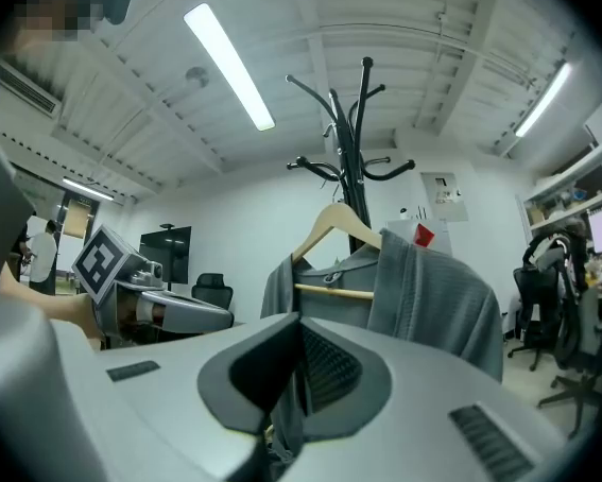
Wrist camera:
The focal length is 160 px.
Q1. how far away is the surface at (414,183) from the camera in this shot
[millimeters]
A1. About 1489 millimeters from the camera.

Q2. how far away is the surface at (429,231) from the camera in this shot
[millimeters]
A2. About 995 millimeters from the camera.

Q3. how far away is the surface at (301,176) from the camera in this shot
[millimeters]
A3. About 1964 millimeters from the camera.

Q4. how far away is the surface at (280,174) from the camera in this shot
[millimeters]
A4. About 2041 millimeters from the camera.

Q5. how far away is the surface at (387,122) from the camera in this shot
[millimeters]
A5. About 1583 millimeters from the camera.

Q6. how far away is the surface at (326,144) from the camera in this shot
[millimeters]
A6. About 1817 millimeters from the camera.

